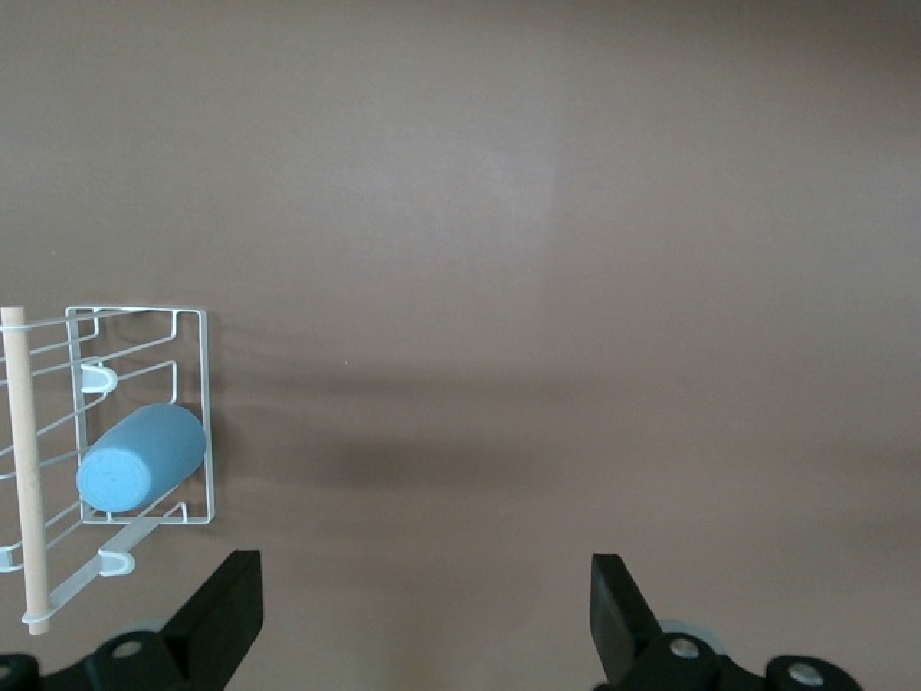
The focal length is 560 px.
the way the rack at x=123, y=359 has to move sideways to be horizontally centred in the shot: right.
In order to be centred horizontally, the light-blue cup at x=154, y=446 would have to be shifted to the right.
